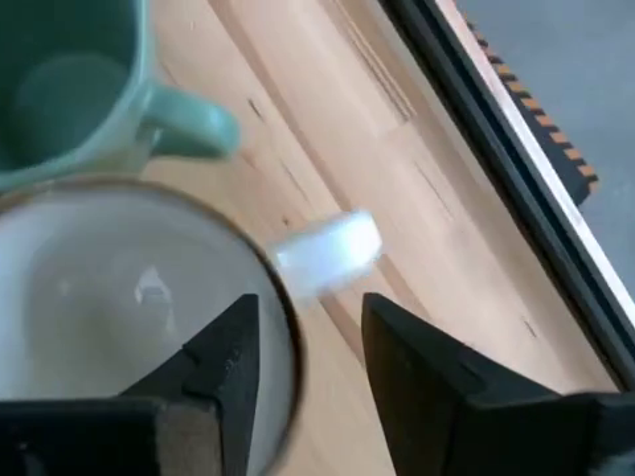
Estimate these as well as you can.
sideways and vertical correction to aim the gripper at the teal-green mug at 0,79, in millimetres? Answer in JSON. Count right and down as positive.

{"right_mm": -122, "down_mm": -56}

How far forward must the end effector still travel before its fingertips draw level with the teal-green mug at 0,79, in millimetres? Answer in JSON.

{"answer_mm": 90}

